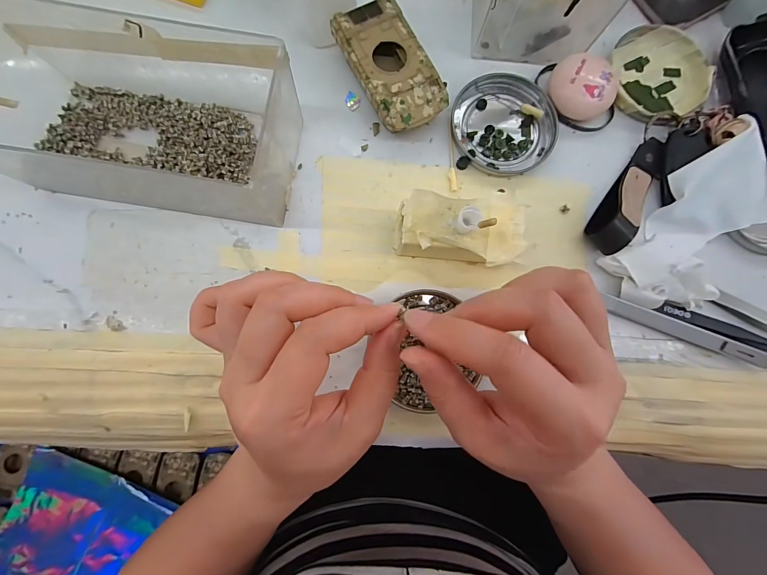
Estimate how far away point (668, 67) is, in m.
0.265
